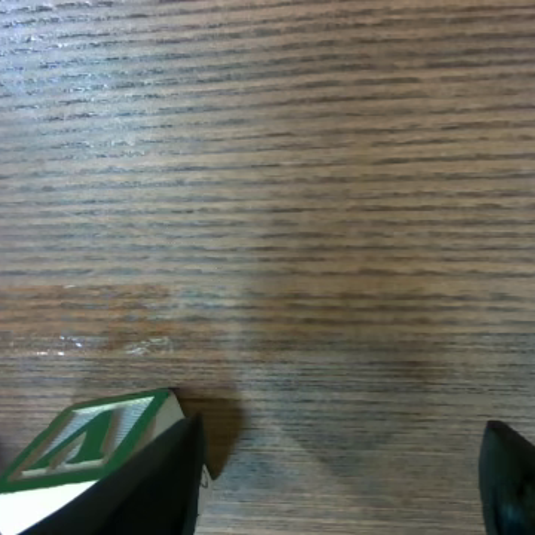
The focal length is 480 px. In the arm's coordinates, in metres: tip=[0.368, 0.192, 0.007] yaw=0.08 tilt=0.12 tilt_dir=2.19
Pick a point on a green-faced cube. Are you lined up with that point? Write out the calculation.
Green-faced cube: pixel (97, 433)
Where the gripper would land: (345, 393)
Gap right in the picture ≈ -0.053 m
Gap up in the picture ≈ -0.005 m
Picture right, in the arm's axes = (cos(yaw), sin(yaw)) = (cos(0.08), sin(0.08)) = (0.997, 0.080)
Picture up, in the arm's axes = (-sin(yaw), cos(yaw)) = (-0.080, 0.997)
Move = gap right × picture right + gap up × picture up = -0.053 × (0.997, 0.080) + (-0.005) × (-0.080, 0.997) = (-0.052, -0.009) m
Goal = tip + move = (0.368, 0.192) + (-0.052, -0.009) = (0.316, 0.183) m
Length of the move = √((-0.052)² + (-0.009)²) = 0.053 m
Lined up (within 0.02 m)? 0.053 ≥ 0.02, so no
